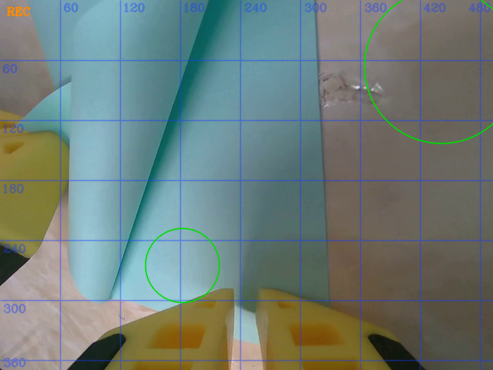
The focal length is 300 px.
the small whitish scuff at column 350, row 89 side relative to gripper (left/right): right
